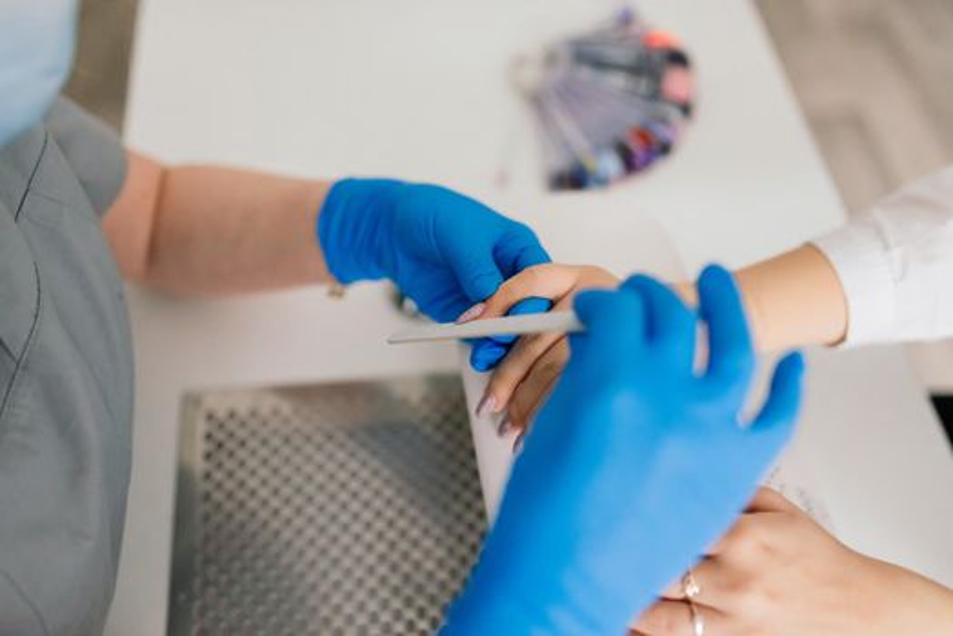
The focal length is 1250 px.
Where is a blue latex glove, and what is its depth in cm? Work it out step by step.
Pixel: (428, 248)
Edge pixels: (322, 208), (550, 304)
Apparent size = sqrt((550 - 322)^2 + (304 - 208)^2) = 247 px
Physical size: about 18.3 cm
Distance from the camera = focal length * physical size / apparent size = 1250 * 18.3 / 247 = 92.6 cm
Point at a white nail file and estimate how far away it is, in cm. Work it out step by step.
Pixel: (491, 327)
Edge pixels: (388, 338), (577, 320)
Apparent size = sqrt((577 - 388)^2 + (338 - 320)^2) = 190 px
Physical size: about 11.0 cm
Distance from the camera = focal length * physical size / apparent size = 1250 * 11.0 / 190 = 72.4 cm
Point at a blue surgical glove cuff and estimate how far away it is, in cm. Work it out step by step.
Pixel: (357, 228)
Edge pixels: (346, 284), (368, 178)
Apparent size = sqrt((368 - 346)^2 + (284 - 178)^2) = 108 px
Physical size: about 8.3 cm
Distance from the camera = focal length * physical size / apparent size = 1250 * 8.3 / 108 = 96.1 cm
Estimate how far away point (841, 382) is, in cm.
96.8
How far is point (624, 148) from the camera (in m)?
1.096
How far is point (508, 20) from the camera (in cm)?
119.2
